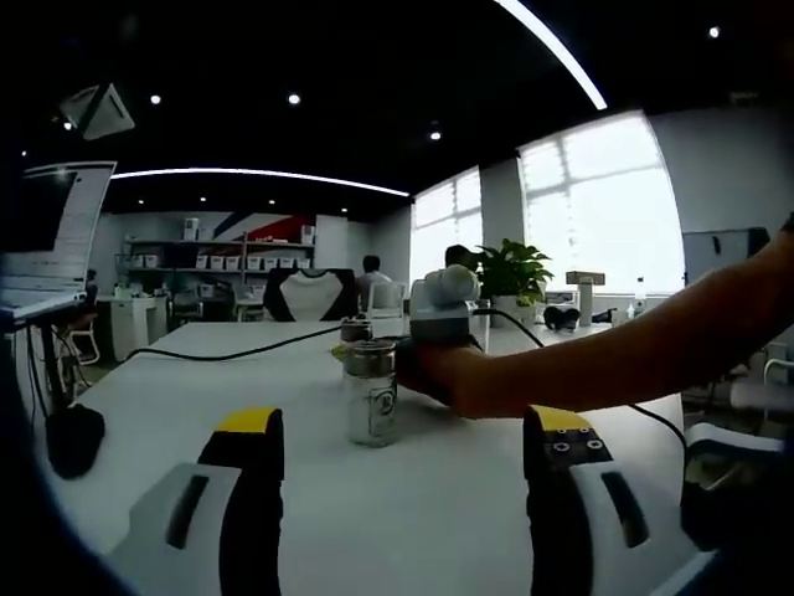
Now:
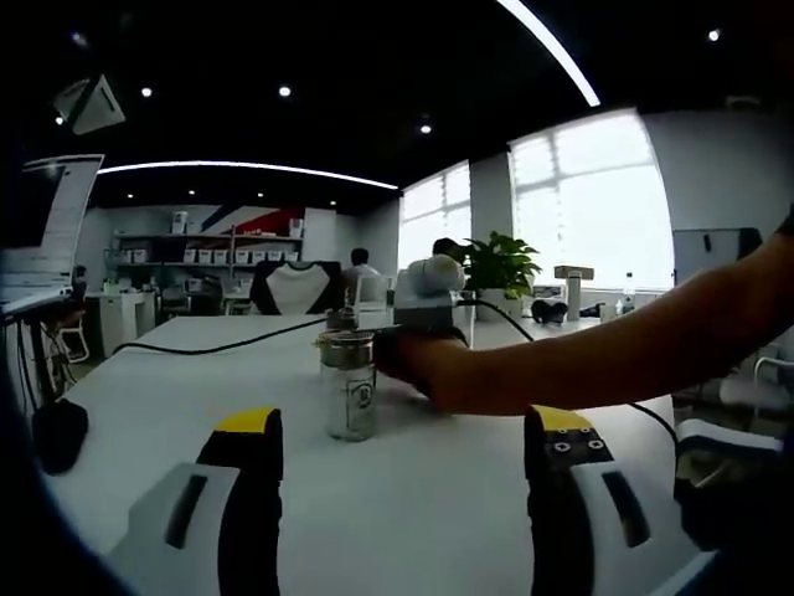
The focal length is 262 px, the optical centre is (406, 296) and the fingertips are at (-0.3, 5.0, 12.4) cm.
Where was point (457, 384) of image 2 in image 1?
[473, 390]
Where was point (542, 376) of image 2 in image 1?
[555, 381]
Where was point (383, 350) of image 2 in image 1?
[405, 360]
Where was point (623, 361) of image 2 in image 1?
[633, 367]
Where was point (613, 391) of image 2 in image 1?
[621, 393]
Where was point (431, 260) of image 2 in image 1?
[446, 270]
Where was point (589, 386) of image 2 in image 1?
[598, 389]
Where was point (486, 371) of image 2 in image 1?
[500, 377]
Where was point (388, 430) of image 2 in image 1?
[409, 436]
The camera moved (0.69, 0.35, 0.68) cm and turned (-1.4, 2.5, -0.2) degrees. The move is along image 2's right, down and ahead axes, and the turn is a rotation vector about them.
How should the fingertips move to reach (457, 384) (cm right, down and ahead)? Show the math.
Match in image 1: (473, 390)
Lens distortion: small
Corrected for the turn = (473, 390) rotated by (1.4, -2.5, 0.2) degrees = (460, 382)
Disparity in x = 460 - 457 = 3 px, too small to triangulate
Depth by eye ≈ 20.6 cm
Right of the camera ≈ 4.2 cm
Down from the camera ≈ 7.2 cm
From the fingertips = (right, down, depth) - fingertips = (4.2, 7.2, 20.6) - (-0.3, 5.0, 12.4) = (4.5, 2.2, 8.2) cm
Would the fingertips close on that exact spot? no
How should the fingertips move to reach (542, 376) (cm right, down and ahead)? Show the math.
Match in image 1: (555, 381)
Lens distortion: too large to triangulate
Depth by eye ≈ 17.1 cm
Right of the camera ≈ 10.3 cm
Down from the camera ≈ 6.0 cm
From the fingertips = (right, down, depth) - fingertips = (10.3, 6.0, 17.1) - (-0.3, 5.0, 12.4) = (10.6, 1.0, 4.7) cm
Would the fingertips close on that exact spot? no
